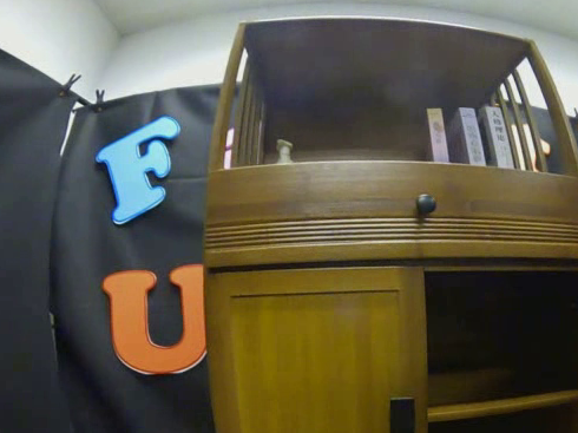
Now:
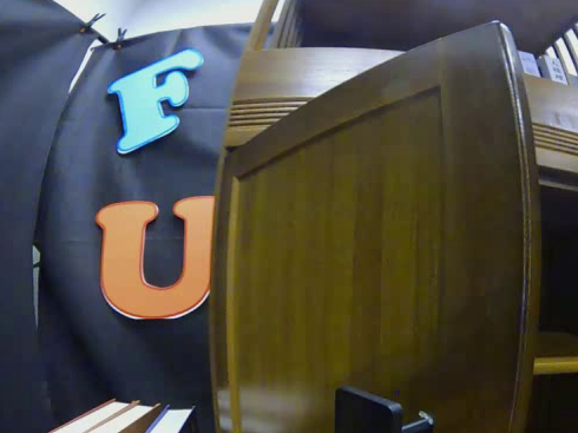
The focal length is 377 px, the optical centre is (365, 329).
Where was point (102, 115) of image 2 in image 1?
[94, 184]
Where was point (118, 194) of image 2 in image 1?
[119, 262]
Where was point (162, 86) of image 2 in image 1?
[146, 156]
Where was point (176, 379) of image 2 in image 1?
[187, 425]
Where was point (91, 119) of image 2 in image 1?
[84, 188]
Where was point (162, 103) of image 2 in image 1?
[148, 173]
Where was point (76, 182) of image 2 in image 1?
[79, 251]
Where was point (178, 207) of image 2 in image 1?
[173, 275]
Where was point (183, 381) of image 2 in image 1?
[193, 427]
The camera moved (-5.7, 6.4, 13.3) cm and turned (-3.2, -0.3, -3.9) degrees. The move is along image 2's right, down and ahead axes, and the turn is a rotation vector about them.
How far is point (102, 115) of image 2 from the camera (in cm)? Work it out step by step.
Same point in image 1: (94, 184)
Lens distortion: too large to triangulate
Depth: about 60.3 cm
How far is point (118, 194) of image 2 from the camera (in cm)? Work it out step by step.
Same point in image 1: (119, 262)
Lens distortion: too large to triangulate
Depth: about 66.0 cm
